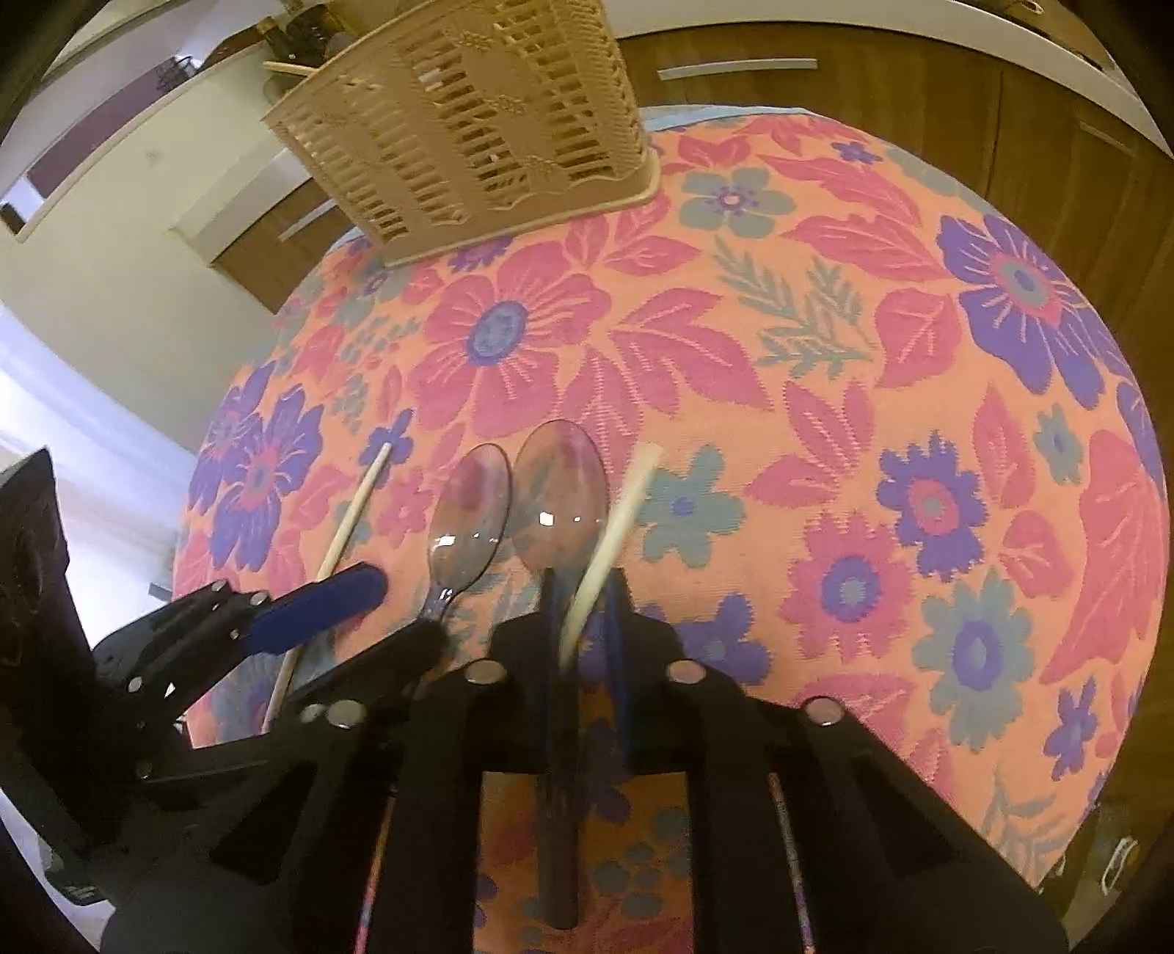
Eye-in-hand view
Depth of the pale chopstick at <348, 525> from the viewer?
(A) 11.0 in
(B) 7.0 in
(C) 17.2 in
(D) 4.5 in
B
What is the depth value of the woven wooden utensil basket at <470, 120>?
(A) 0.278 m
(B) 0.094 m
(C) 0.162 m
C
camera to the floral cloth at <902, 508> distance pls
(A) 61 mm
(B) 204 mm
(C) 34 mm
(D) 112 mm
D
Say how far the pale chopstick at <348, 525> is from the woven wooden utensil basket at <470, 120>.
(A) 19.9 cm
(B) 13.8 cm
A
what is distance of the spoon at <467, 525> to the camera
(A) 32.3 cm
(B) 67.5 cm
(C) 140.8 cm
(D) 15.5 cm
D
